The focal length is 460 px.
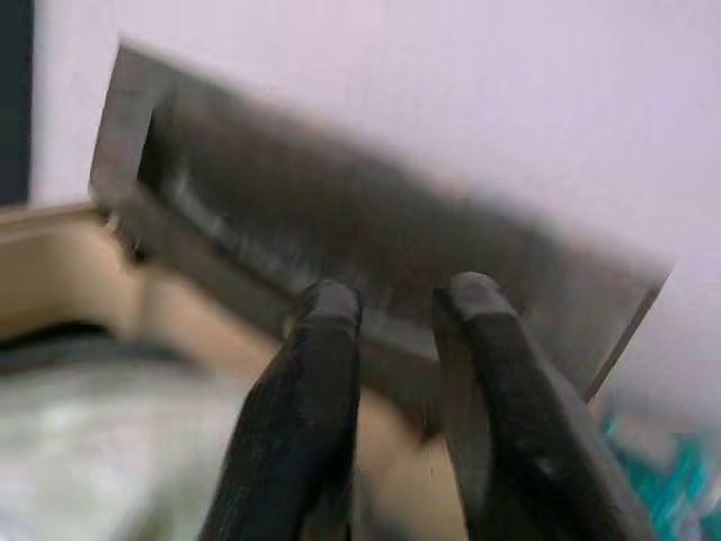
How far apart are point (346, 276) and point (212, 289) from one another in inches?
4.33

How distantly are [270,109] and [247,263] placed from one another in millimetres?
113

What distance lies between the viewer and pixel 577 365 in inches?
9.87

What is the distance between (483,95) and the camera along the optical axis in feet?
1.27

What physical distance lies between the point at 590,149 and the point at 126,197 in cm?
37.7

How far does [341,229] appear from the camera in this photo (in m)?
0.30

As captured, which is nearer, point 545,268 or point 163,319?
point 545,268

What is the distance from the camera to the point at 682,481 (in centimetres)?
32.9

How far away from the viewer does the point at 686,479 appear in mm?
328

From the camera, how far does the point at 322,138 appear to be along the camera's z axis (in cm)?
29.6

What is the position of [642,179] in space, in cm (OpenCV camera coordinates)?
(22.3, -6.8, 36.1)

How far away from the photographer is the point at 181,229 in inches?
14.02

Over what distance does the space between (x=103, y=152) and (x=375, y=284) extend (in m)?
0.24

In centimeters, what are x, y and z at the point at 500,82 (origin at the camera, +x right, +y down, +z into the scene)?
(11.6, -15.2, 38.0)

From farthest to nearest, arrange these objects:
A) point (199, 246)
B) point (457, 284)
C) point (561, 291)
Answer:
point (199, 246)
point (561, 291)
point (457, 284)

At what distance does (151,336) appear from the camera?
386mm

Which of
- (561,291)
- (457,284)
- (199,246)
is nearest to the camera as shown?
(457,284)

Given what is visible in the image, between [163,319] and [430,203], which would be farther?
[163,319]

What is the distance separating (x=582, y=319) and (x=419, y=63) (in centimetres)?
26.8

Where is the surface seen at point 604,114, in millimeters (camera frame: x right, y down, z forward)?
(190, -118, 357)

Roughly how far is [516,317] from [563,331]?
19.4 centimetres

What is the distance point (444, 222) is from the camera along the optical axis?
0.889 ft

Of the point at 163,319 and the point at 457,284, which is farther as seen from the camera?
the point at 163,319
